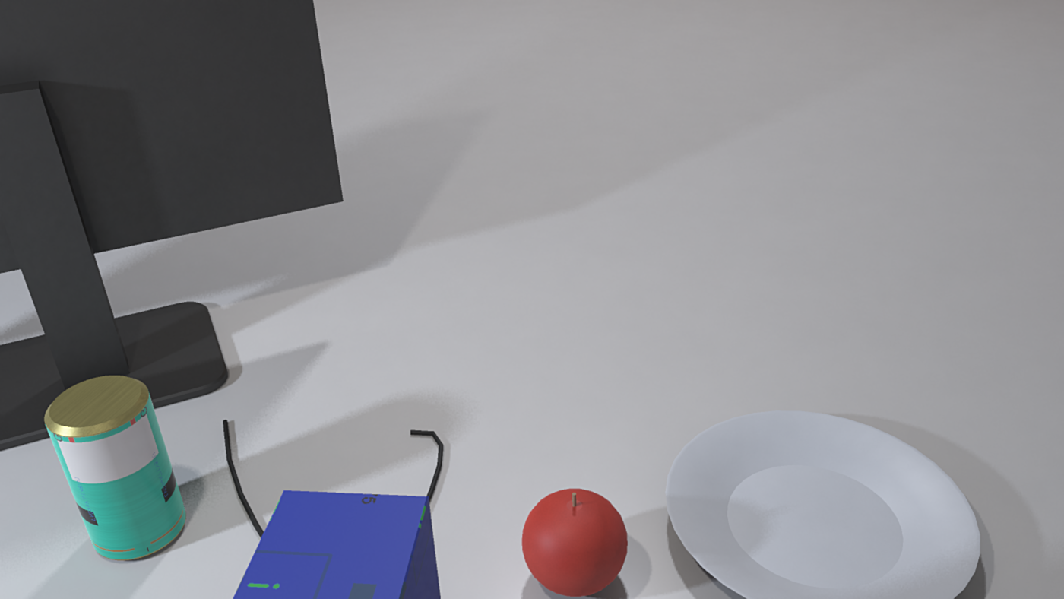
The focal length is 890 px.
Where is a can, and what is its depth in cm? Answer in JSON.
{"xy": [117, 466], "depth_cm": 59.9}
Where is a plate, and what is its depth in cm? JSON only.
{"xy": [820, 511], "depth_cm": 66.0}
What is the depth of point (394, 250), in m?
1.046
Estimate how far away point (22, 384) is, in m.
0.819
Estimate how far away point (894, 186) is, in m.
1.159
